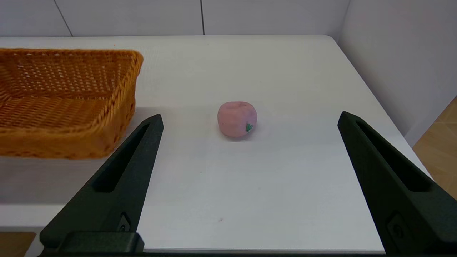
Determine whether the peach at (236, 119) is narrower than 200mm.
Yes.
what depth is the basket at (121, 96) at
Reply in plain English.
Judging by eye, the basket at (121, 96) is 329mm from the camera.
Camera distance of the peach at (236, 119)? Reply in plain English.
Looking through the camera, the peach at (236, 119) is about 360mm away.
